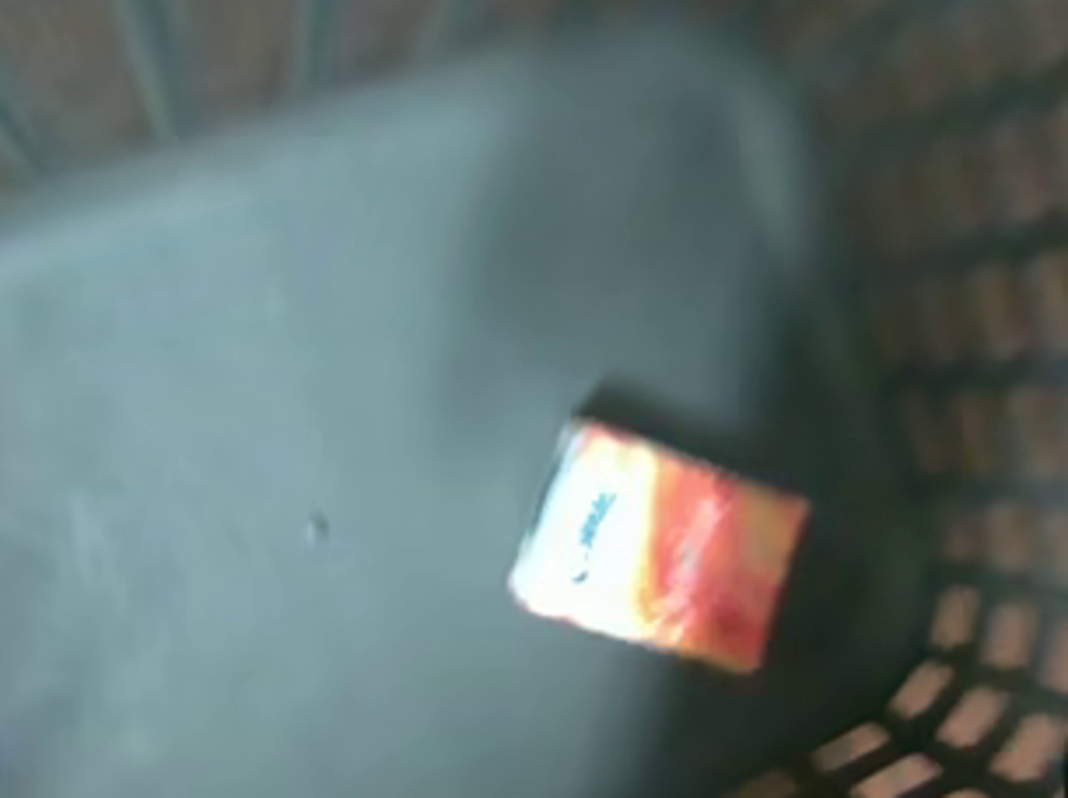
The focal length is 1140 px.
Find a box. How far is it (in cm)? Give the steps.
Pixel: (660, 547)
Endpoints: (541, 509), (780, 589)
Span in pixels = sqrt((780 - 541)**2 + (589 - 509)**2) = 252 px
True span ~ 7.3 cm
Distance from the camera = focal length * true span / span in pixels = 1140 * 7.3 / 252 = 33.0 cm
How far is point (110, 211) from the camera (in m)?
0.308
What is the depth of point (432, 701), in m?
0.323
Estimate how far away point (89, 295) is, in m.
0.309
